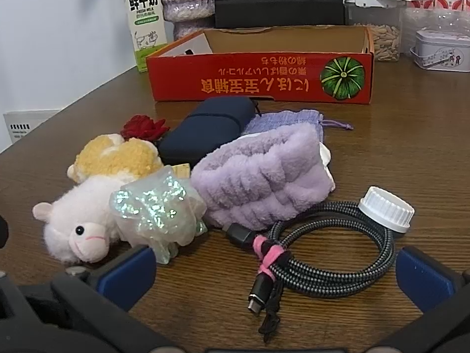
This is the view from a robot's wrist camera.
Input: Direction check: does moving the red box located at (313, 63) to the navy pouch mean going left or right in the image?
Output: left
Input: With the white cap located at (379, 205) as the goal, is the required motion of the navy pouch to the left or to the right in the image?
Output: right
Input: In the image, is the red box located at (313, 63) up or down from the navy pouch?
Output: up
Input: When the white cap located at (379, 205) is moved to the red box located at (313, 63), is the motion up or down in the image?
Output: up
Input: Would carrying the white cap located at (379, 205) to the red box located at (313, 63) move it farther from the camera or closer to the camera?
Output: farther
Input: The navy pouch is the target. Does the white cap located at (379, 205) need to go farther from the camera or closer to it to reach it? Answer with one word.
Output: farther
